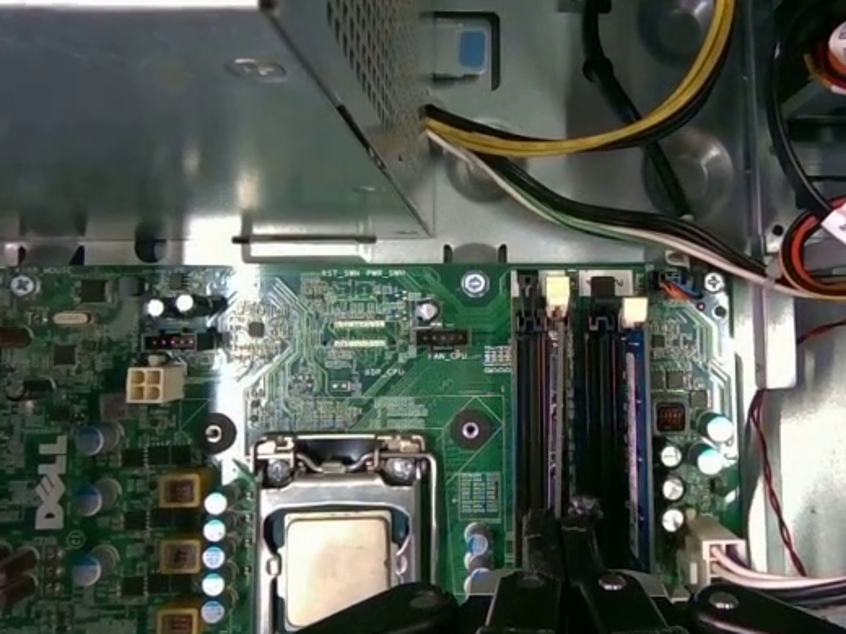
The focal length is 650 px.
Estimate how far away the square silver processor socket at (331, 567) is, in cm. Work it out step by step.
True size ≈ 3.1 cm
Opposite edges: (284, 571), (392, 563)
Size in pixels = √((392 - 284)² + (571 - 563)²) = 108 px
Distance = focal length × true size / size in pixels = 650 × 3.1 / 108 = 18.7 cm
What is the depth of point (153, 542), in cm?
18.4
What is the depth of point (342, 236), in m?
0.198
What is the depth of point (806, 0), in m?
0.187
